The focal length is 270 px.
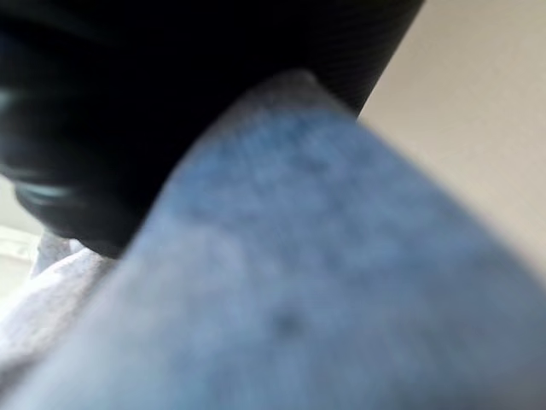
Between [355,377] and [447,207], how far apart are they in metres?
0.06

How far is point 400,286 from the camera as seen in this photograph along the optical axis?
0.06 metres

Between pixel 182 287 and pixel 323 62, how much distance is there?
5.7 centimetres

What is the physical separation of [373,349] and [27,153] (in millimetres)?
69

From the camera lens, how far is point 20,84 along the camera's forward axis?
0.04 metres

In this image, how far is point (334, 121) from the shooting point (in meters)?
0.06

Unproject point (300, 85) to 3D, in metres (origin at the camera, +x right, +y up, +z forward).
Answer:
(0.009, 0.030, 0.061)

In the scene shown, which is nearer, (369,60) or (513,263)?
(513,263)

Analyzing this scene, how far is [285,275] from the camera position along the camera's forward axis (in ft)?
0.14

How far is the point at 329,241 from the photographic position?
0.05 metres

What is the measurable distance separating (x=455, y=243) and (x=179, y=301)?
0.159ft

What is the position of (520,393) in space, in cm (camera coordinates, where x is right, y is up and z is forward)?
(5.0, -3.3, 5.0)

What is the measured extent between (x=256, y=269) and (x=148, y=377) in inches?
0.84

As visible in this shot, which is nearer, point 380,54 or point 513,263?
point 513,263

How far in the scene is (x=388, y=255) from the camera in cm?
4.6

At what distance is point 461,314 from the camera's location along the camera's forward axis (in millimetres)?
50

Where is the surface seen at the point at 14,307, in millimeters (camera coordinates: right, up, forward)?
(-75, -27, 82)

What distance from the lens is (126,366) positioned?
3.9cm

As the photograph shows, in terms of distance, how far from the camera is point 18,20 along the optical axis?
58 mm
